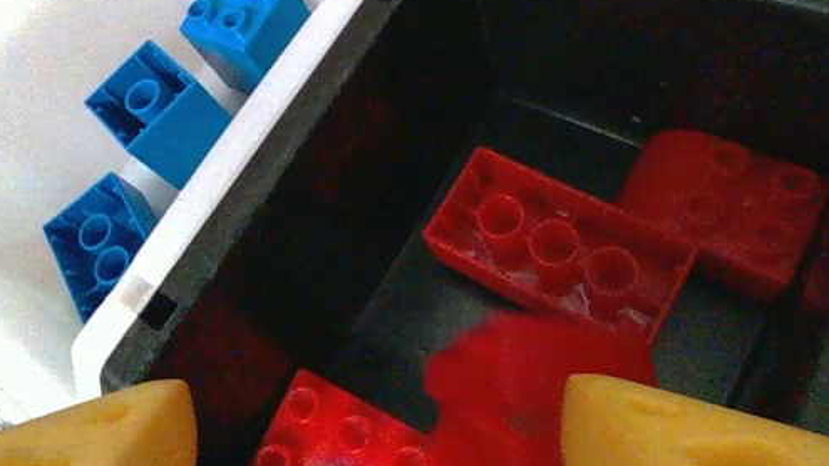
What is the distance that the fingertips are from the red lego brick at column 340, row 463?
roughly 8.0 centimeters
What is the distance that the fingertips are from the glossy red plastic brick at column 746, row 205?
roughly 11.9 centimeters
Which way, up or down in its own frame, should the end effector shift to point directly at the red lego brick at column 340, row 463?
down
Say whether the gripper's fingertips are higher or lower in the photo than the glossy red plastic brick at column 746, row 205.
lower
